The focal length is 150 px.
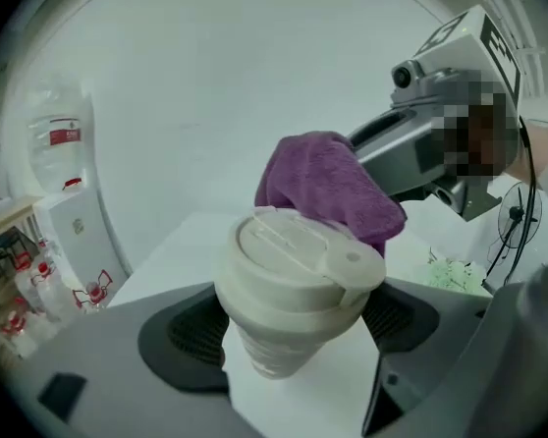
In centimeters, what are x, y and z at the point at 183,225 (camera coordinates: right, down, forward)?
(-28.3, 2.2, 43.3)

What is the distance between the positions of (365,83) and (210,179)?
67.7 centimetres

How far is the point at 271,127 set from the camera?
438mm

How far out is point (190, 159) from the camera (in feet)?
1.56

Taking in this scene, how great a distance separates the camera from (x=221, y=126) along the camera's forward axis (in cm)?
43.4

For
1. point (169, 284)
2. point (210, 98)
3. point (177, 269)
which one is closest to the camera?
point (169, 284)

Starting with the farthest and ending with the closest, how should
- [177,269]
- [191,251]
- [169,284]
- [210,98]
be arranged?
1. [210,98]
2. [191,251]
3. [177,269]
4. [169,284]

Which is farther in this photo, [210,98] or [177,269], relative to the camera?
[210,98]

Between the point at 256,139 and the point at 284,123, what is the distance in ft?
0.35

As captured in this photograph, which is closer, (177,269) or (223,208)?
(177,269)

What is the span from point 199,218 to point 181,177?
17.7 centimetres

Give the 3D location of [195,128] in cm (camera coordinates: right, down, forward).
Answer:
(-27.4, -30.3, 43.3)

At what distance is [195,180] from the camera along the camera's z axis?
505mm

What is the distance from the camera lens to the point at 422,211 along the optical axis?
47.0 cm

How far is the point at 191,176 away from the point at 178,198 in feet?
0.36

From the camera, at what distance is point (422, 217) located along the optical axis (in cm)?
47.9

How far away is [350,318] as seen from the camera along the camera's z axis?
0.07 m

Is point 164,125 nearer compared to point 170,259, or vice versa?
point 170,259

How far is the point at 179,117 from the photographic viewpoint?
0.41m

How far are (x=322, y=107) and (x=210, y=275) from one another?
584mm

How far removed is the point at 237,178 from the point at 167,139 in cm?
30.0

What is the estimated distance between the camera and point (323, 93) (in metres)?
0.39

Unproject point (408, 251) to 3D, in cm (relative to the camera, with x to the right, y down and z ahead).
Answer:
(49.0, 13.1, 41.6)
